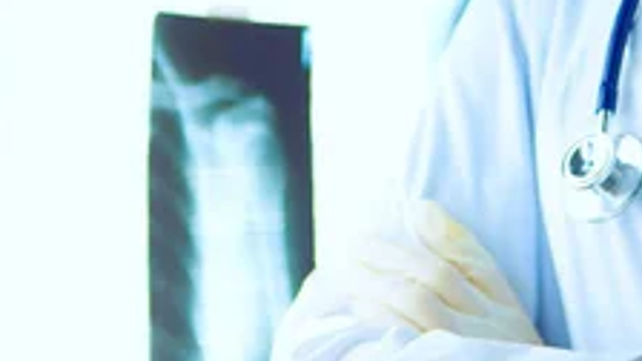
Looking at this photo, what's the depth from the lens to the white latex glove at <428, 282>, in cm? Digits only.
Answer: 149.4
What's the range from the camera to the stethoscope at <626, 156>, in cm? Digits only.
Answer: 151.2
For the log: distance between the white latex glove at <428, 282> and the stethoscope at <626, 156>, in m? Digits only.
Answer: 0.116
